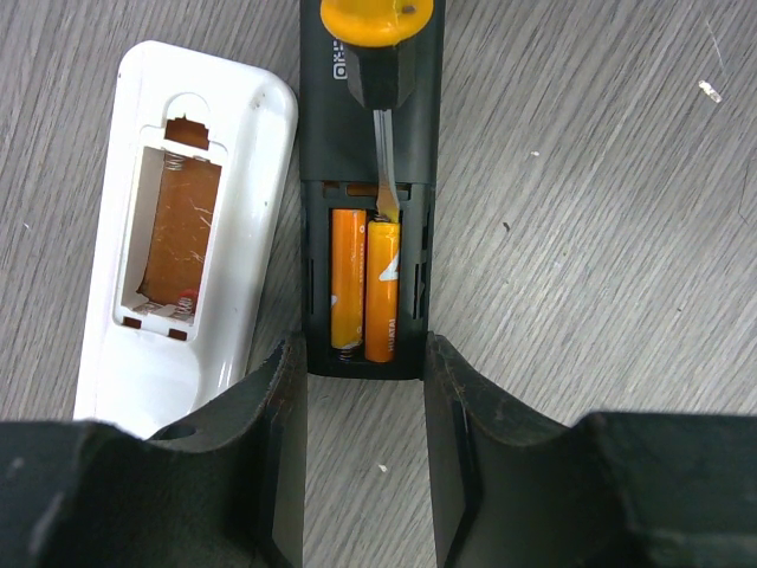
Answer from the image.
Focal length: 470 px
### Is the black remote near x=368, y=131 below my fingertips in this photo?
no

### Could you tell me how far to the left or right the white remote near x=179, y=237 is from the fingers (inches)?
2.2 in to the left

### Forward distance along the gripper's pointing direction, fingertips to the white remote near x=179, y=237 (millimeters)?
around 18 mm

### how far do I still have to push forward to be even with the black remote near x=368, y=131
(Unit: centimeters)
around 3.2 cm

